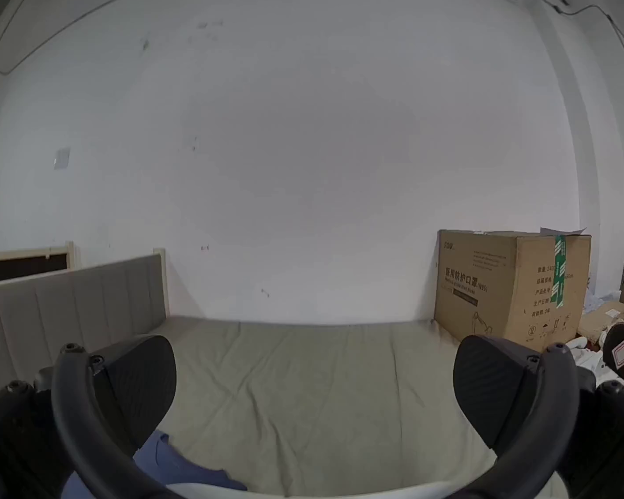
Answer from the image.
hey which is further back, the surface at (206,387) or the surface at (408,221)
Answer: The surface at (408,221)
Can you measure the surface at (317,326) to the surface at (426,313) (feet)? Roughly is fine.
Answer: 2 ft
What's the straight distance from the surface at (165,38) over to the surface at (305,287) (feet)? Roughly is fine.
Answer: 6 ft
